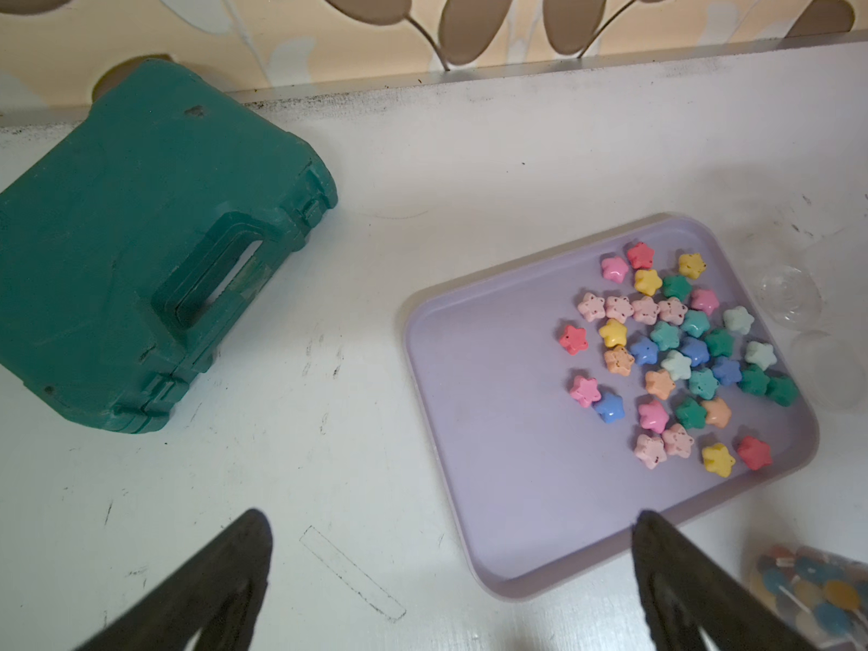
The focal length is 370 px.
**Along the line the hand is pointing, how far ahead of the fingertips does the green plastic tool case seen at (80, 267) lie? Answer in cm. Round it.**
18 cm.

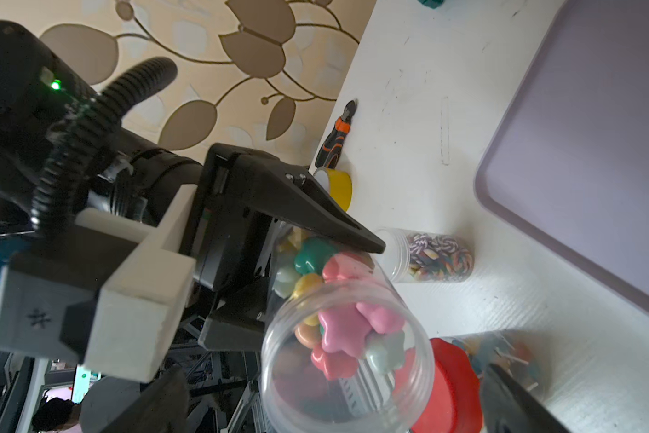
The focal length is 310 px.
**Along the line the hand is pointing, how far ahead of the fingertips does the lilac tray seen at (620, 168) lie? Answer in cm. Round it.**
18 cm.

